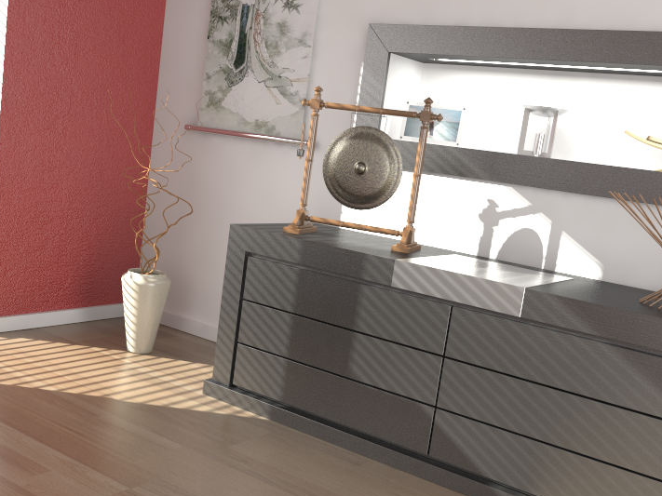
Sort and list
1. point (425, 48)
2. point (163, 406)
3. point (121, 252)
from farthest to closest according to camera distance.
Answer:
point (121, 252), point (425, 48), point (163, 406)

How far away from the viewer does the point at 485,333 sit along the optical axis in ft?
7.51

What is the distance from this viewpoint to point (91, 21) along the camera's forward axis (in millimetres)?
3388

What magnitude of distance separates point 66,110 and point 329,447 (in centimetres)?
180

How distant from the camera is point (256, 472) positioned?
226 centimetres

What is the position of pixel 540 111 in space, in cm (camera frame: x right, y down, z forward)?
(71, -46, 285)

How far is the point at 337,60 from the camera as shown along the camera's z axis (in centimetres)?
320

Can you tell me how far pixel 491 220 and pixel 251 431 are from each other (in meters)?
1.08

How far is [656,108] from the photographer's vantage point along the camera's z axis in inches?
110

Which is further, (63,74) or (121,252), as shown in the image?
(121,252)

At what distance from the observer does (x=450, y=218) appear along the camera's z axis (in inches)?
116

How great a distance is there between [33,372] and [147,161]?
4.20 ft

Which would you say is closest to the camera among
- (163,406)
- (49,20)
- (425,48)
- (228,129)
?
(163,406)

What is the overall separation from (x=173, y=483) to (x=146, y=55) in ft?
7.13

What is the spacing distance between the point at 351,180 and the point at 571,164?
2.31ft

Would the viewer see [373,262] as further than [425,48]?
No

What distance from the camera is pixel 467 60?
9.82 feet

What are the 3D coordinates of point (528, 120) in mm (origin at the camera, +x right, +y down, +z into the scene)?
(681, -440, 2907)

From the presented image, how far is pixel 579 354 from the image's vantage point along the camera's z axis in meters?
2.15

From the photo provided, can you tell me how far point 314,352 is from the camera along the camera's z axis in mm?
2616

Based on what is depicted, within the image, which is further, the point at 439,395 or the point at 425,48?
the point at 425,48

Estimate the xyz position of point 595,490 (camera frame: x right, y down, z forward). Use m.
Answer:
(0.68, 0.62, 2.13)

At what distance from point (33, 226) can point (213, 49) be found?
1063 millimetres
